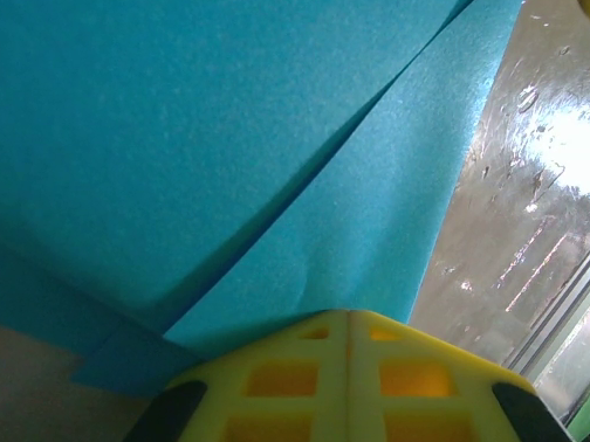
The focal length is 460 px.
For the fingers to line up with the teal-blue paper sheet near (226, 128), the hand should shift 1.6 cm left.
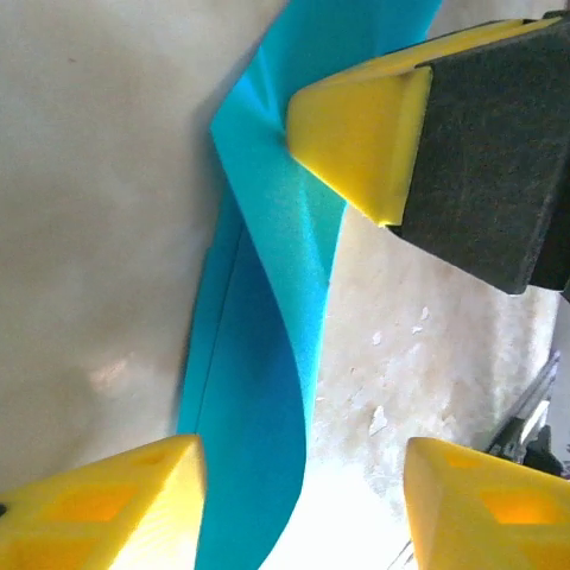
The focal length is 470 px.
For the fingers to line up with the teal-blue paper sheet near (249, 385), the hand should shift 1.4 cm left.
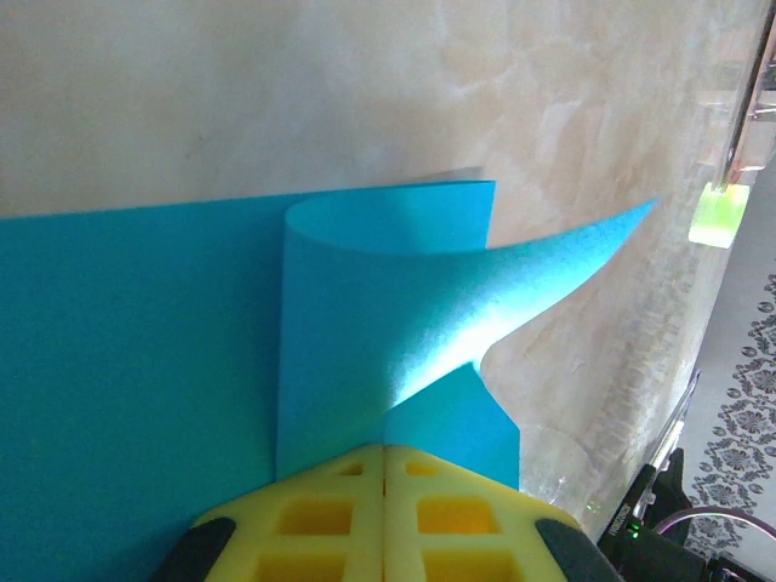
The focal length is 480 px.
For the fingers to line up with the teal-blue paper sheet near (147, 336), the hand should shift 2.7 cm left.
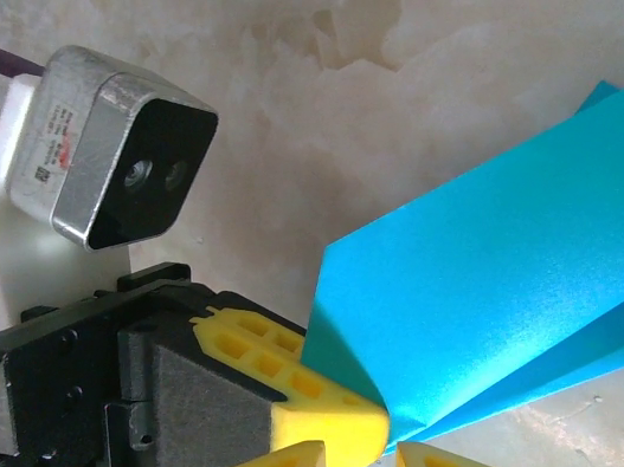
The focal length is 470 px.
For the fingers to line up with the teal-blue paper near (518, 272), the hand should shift 3.7 cm right.
